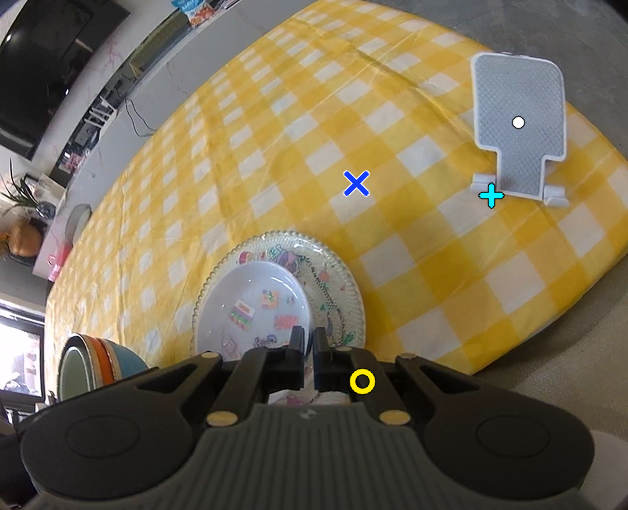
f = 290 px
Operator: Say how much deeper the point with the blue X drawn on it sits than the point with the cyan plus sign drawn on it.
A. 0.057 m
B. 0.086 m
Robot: A.
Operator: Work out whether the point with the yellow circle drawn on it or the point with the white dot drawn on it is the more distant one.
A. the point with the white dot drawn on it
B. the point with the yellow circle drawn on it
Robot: A.
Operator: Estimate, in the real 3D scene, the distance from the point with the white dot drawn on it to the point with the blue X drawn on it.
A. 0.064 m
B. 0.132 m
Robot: B.
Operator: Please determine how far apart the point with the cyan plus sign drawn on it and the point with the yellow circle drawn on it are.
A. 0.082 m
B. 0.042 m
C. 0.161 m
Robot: C.
